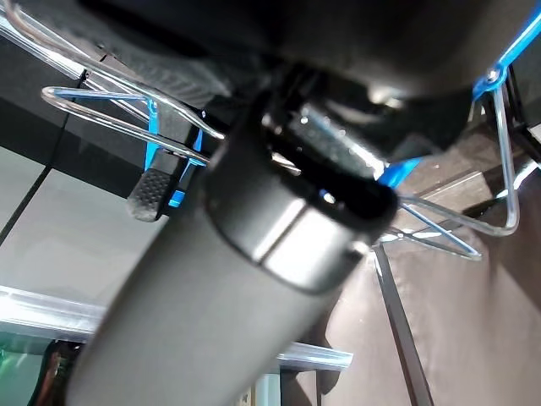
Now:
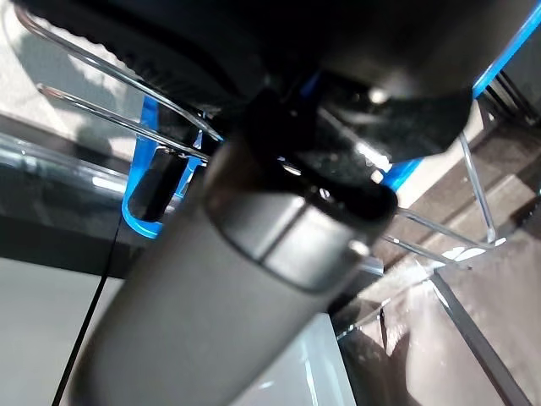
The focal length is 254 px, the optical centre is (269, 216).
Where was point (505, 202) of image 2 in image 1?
[463, 196]
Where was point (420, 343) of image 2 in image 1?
[347, 301]
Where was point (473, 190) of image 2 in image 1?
[439, 178]
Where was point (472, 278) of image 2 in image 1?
[410, 257]
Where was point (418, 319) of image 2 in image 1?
[352, 280]
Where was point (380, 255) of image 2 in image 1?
hidden
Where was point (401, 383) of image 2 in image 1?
[321, 329]
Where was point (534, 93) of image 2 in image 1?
[529, 93]
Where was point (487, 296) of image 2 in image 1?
[416, 274]
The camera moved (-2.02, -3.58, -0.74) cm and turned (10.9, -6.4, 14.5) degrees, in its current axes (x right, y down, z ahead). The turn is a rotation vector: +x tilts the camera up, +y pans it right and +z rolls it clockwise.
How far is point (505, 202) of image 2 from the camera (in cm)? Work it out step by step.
Same point in image 1: (463, 196)
Lens distortion: small
With the camera's turn undone = (463, 196) rotated by (-10.9, 6.4, -14.5) degrees = (502, 189)
Parallax in y = 189 − 202 = -13 px
Pixels from centre = 189 − 216 = -27 px
Depth = (focal length × move down − pixels from centre × move ahead) / parallax = (254 × (-3.58) − (-27) × (-0.74)) / (-13) = (-909.32 − 19.98) / (-13) = -929.3 / (-13) = 71.5 cm
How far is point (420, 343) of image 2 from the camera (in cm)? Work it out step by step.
Same point in image 1: (347, 301)
Lens distortion: small
With the camera's turn undone = (347, 301) rotated by (-10.9, 6.4, -14.5) degrees = (415, 334)
Parallax in y = 334 − 343 = -9 px, too small to triangulate
Estimated depth ≈ 91.9 cm
